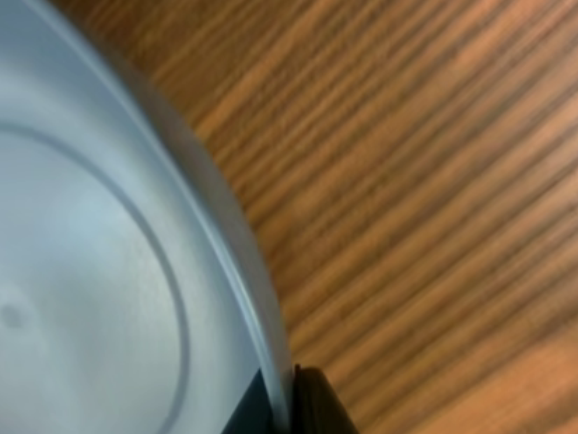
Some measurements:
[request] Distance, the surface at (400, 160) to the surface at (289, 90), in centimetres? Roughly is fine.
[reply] 3 cm.
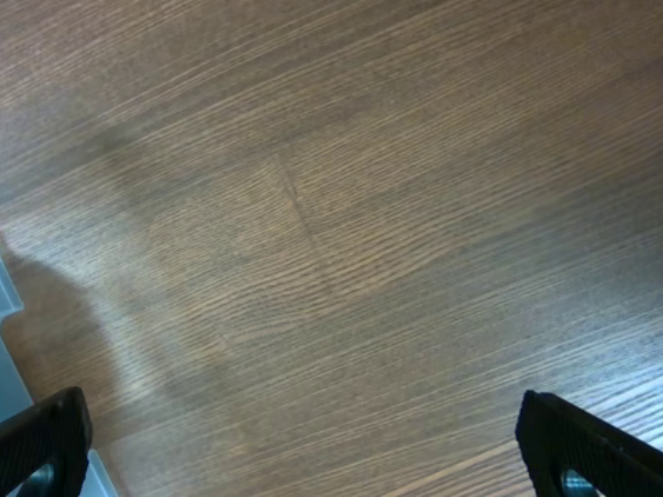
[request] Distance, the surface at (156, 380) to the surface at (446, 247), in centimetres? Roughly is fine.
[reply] 20 cm.
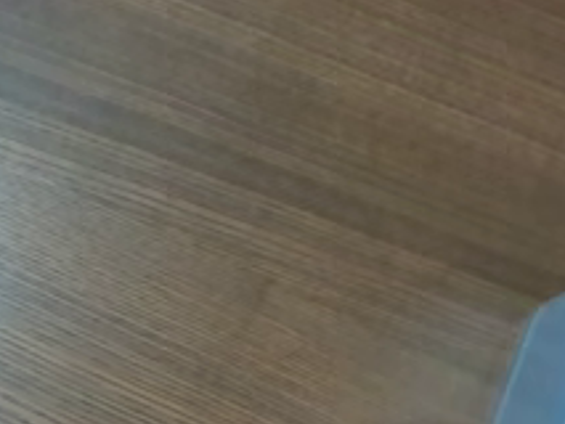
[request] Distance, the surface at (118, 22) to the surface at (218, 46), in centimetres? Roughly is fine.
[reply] 4 cm.
